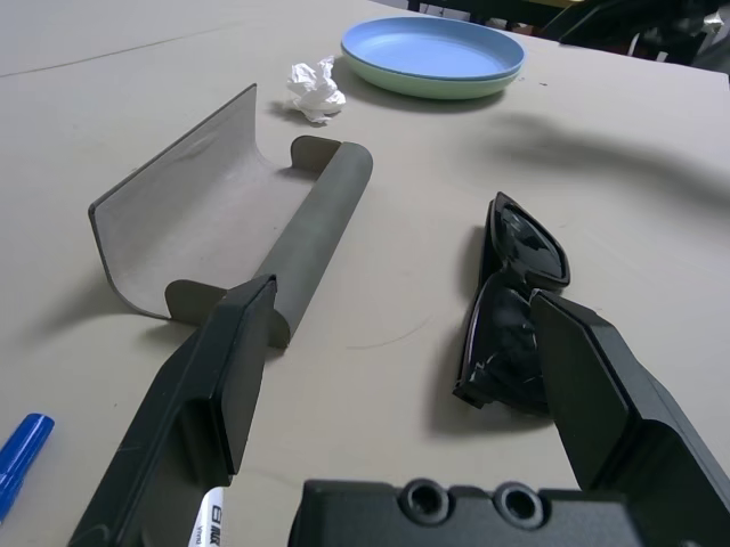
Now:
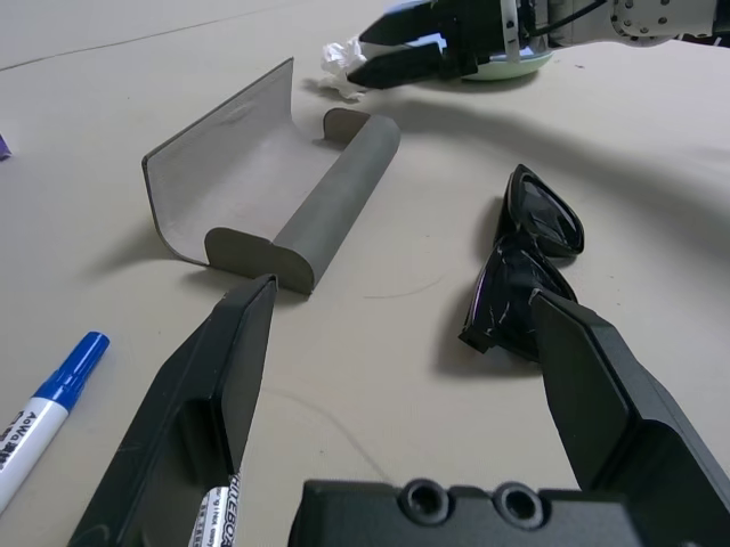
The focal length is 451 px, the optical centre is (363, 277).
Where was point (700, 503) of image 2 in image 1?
on the gripper
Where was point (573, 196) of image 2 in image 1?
[552, 222]
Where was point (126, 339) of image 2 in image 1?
[73, 417]
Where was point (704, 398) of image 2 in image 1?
[710, 442]
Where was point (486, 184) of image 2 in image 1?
[463, 214]
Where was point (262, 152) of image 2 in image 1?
[226, 185]
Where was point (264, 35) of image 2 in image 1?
[222, 56]
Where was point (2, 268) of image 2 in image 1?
out of view
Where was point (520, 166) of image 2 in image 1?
[500, 194]
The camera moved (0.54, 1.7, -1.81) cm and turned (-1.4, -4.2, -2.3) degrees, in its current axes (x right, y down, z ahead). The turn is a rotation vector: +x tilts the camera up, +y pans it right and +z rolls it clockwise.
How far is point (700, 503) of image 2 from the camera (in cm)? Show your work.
Same point in image 1: it moves with the camera, so can't triangulate
Depth by eye ≈ 6.9 cm
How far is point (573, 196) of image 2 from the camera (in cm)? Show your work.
Same point in image 1: (552, 222)
Lens distortion: small
Without the rotation = (552, 222) rotated by (1.4, 4.2, 2.3) degrees = (595, 217)
Parallax in x = 595 − 573 = 22 px
Pixels from centre = 595 − 363 = 232 px
Depth = (focal length × move right − pixels from centre × move ahead) / parallax = (451 × 0.54 − 232 × (-1.81)) / 22 = (243.54 − (-419.92)) / 22 = 663.46 / 22 = 30.2 cm
